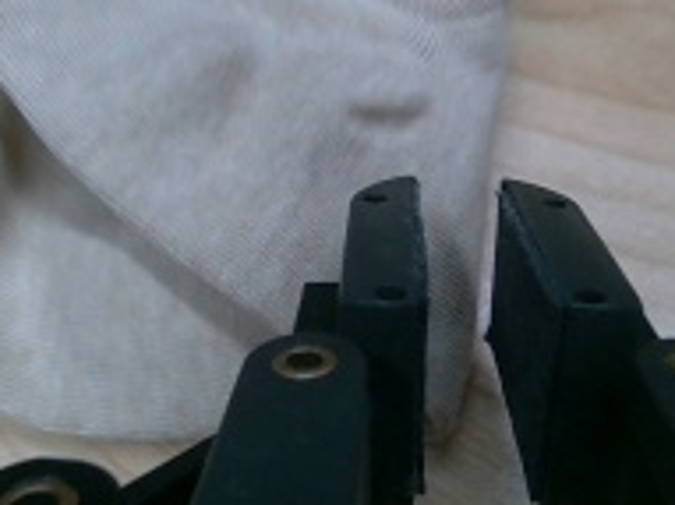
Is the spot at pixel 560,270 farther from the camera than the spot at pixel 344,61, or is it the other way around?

the spot at pixel 344,61

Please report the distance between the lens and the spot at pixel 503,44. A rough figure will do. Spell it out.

five inches

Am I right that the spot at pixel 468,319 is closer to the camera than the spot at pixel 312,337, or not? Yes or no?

no

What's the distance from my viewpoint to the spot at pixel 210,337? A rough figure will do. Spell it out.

four inches

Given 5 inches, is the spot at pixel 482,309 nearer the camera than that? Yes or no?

yes

